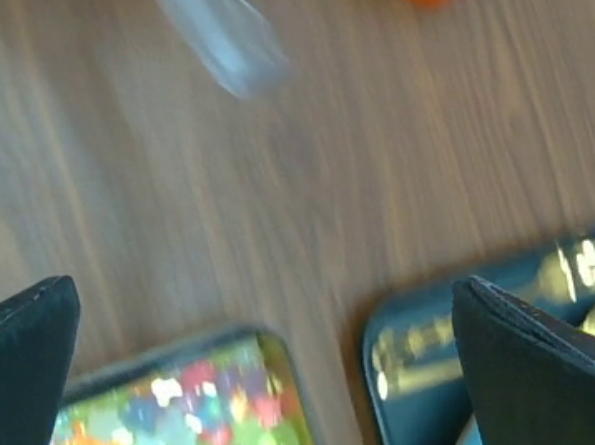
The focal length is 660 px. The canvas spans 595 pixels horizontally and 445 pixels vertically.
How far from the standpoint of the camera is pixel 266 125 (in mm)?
402

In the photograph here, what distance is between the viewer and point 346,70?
425 millimetres

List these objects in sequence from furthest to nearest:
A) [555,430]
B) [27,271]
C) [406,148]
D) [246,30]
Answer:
[406,148], [246,30], [27,271], [555,430]

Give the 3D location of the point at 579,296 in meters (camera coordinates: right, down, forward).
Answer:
(0.198, 0.052, 0.468)

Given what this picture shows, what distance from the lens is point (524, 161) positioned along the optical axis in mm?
470

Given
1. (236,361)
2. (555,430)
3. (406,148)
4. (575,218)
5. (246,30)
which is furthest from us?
(575,218)

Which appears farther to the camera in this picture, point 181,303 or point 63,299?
point 181,303

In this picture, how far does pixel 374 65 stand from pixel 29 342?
35.3 centimetres

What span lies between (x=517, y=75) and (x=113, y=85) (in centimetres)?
28.5

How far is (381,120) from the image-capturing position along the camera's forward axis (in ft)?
1.414

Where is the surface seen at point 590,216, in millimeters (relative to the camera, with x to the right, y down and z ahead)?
(214, -4, 487)

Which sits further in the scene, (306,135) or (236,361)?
(306,135)

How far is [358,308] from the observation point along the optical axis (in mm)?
414

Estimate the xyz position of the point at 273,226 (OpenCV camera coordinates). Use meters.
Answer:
(-0.015, 0.002, 0.398)

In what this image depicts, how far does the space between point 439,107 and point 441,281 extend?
0.387 feet

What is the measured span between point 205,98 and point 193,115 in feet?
0.042

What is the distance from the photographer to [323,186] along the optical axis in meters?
0.412

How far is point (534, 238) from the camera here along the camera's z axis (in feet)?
1.532

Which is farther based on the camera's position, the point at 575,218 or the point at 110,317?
the point at 575,218

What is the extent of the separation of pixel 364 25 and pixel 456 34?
2.79 inches

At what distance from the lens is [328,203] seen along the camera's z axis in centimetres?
41.2

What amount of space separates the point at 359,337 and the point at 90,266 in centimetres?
17.0

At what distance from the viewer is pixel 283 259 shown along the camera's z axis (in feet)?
1.307
